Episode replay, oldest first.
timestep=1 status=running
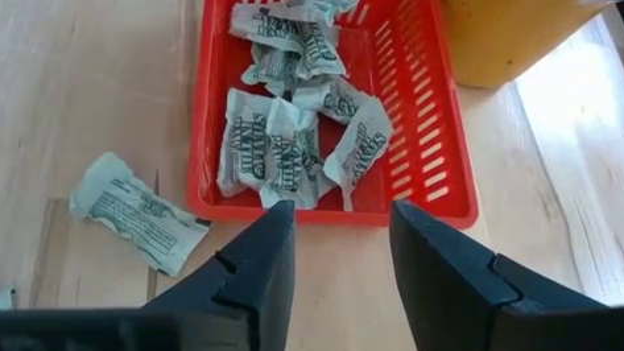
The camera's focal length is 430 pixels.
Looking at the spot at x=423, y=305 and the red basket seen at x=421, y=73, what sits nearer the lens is the spot at x=423, y=305.
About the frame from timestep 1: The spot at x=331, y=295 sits 202 mm from the camera.
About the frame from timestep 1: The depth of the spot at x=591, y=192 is 270 mm.
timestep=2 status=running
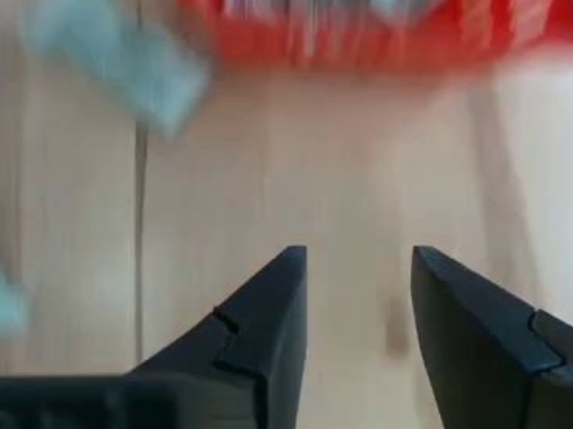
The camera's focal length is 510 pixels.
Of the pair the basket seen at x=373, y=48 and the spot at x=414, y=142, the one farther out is the spot at x=414, y=142.
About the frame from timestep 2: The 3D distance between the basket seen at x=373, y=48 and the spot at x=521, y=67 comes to 92 mm.
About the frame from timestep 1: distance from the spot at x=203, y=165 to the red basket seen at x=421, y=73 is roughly 120 mm
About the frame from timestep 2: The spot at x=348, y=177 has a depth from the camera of 176 mm.
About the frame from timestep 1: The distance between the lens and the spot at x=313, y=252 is 207 mm.
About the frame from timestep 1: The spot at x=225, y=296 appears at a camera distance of 63 mm.
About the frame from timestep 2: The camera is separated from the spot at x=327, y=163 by 175 mm.
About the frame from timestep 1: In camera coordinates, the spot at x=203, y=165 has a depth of 154 mm.
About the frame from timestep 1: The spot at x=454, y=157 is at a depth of 184 mm.
